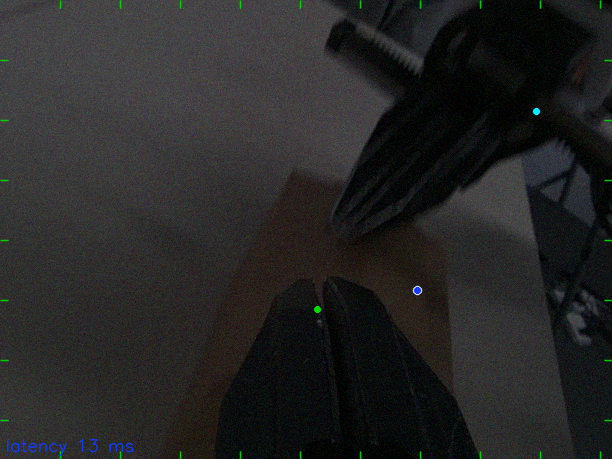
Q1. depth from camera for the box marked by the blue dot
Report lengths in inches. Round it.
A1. Depth: 6 inches.

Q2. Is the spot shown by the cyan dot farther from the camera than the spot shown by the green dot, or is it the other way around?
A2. The spot shown by the cyan dot, it's more distant.

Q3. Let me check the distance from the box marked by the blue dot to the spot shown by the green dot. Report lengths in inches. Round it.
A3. approx 3 inches

